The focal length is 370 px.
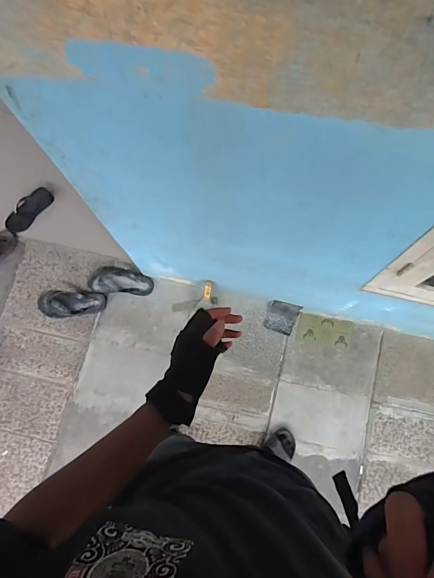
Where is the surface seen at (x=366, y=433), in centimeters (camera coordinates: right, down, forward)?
(61.9, 60.0, 147.4)

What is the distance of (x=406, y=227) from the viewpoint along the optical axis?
0.77 m

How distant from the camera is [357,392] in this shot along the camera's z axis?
1.52 metres

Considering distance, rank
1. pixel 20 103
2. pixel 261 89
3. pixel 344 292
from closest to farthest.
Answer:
pixel 261 89 → pixel 20 103 → pixel 344 292

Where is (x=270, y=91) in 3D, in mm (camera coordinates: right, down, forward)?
(76, -270, 524)

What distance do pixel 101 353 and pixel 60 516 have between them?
1242 mm

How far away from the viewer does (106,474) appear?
0.47m

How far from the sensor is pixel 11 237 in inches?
70.28

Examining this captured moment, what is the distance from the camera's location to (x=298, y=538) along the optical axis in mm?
316

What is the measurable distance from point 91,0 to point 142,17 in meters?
0.06

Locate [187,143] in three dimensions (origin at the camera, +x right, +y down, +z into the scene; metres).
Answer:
(-0.051, -0.263, 0.699)

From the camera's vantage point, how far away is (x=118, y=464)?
480 mm

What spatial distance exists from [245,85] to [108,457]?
0.53m

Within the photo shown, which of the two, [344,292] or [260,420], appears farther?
[260,420]

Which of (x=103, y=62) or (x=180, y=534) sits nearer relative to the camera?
(x=180, y=534)

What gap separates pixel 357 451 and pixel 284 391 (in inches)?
14.93

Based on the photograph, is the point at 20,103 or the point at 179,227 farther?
the point at 179,227

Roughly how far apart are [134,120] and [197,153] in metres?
0.12

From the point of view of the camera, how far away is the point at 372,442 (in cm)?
146.1

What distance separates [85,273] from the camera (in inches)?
68.74

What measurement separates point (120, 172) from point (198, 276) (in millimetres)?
694

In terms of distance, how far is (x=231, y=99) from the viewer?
1.835ft

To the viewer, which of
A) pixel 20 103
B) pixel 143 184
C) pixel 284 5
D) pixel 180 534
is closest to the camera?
pixel 180 534
